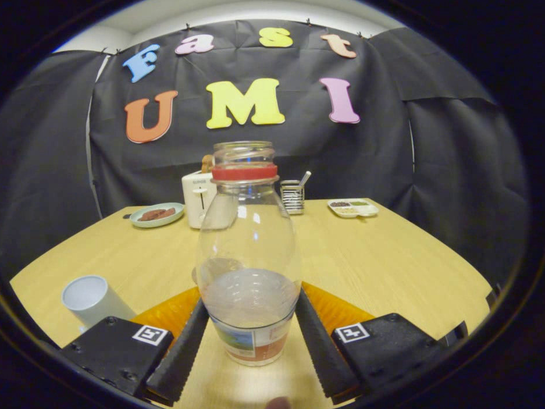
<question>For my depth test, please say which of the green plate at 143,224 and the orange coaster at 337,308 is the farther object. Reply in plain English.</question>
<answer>Farther: the green plate</answer>
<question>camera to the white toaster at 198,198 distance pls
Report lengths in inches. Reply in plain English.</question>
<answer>Depth: 18.2 inches.</answer>
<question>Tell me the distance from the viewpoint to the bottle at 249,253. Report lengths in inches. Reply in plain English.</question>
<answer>I'd say 3.5 inches.</answer>
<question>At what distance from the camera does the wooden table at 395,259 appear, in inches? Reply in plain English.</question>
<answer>Looks like 12.3 inches.</answer>
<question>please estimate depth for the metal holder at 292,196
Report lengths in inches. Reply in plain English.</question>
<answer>The camera is 22.9 inches from the metal holder at 292,196.</answer>
